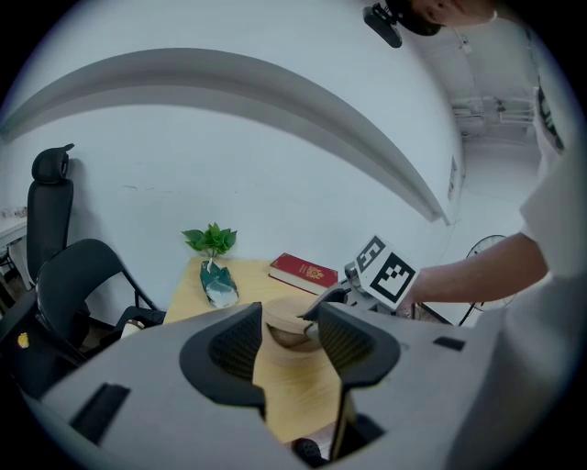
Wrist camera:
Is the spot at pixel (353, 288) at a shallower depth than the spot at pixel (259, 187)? yes
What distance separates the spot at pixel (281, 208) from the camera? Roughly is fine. 622 millimeters
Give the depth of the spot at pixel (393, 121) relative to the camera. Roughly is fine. 521 millimeters
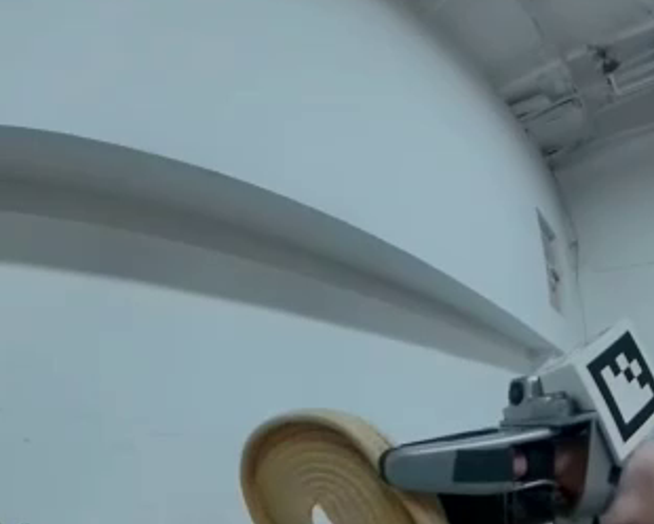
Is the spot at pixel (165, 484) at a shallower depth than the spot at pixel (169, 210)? yes
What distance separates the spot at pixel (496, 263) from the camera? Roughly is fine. 1239 millimeters
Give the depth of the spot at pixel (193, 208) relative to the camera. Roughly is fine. 614 millimeters
